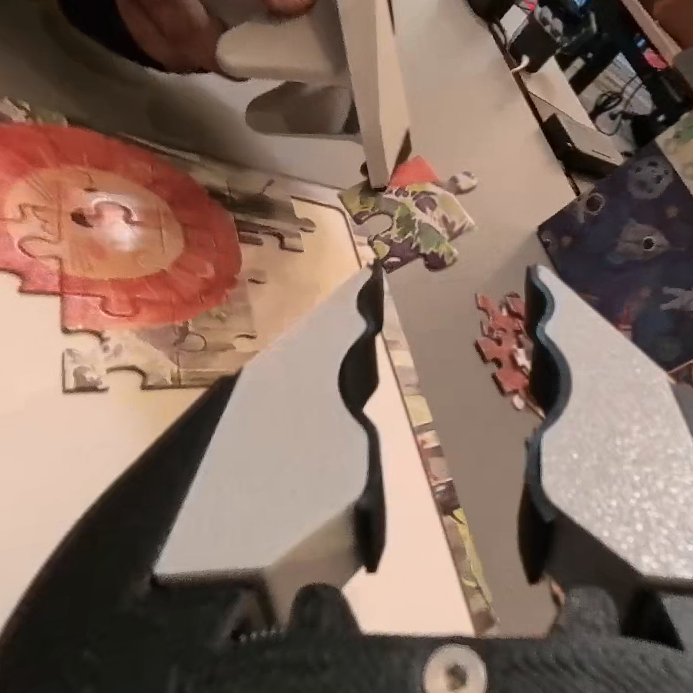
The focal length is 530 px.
sensor-to-pixel (673,274) distance: 31.9 centimeters.
sensor-to-grey table near (481,123) distance: 44.9 centimeters.
sensor-to-pixel (206,556) distance: 7.1 centimeters.
sensor-to-pixel (319,13) distance: 17.7 centimeters.
sensor-to-pixel (273,72) distance: 17.4 centimeters.
sensor-to-pixel (343,636) distance: 5.7 centimeters.
direct distance pixel (112,206)–the grey table near (481,123): 34.5 centimeters.
pixel (112,206) observed depth: 21.7 centimeters.
